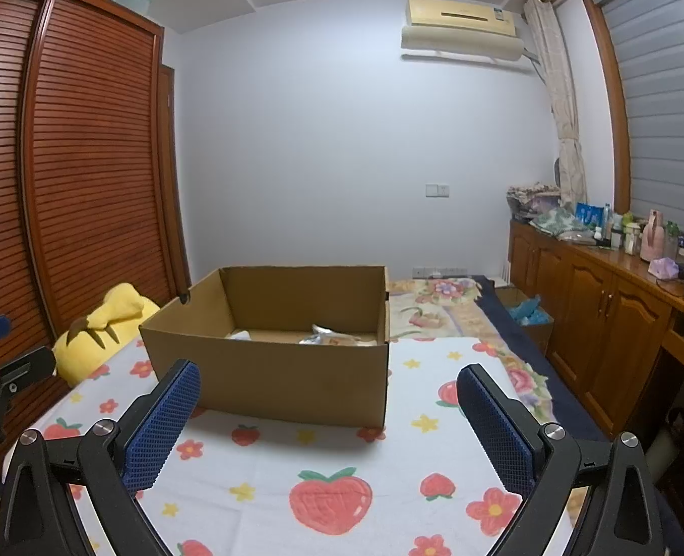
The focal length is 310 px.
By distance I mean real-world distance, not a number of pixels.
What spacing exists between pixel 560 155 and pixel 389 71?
1273 mm

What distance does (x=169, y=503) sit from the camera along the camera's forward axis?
21.5 centimetres

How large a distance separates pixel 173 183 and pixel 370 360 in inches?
90.84

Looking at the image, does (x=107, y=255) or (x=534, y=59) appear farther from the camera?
(x=534, y=59)

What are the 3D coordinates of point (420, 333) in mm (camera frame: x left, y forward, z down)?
(-283, 1081, 200)

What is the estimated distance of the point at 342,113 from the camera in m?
1.904

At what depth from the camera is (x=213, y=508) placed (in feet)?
0.726

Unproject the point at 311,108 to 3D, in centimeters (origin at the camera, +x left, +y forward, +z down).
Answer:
(19.8, 190.3, -116.3)

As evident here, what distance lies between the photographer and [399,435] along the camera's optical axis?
0.319m

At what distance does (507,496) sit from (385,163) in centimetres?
204.0

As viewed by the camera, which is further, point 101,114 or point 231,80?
point 231,80

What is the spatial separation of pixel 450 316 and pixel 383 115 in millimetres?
1436

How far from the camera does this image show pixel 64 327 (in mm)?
673

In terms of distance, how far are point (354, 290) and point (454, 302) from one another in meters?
0.926

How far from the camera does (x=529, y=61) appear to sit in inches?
63.33

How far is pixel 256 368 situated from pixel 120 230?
1.031m

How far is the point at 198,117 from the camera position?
1958 mm

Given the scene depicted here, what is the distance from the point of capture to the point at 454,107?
181.9 cm

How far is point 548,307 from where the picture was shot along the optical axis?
153.2cm

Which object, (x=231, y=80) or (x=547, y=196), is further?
(x=231, y=80)

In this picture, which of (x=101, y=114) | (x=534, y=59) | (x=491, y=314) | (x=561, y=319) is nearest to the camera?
(x=101, y=114)

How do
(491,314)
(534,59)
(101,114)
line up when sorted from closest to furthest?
(101,114)
(491,314)
(534,59)

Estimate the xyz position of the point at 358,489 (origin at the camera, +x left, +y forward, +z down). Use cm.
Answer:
(-1.8, 25.3, 20.6)
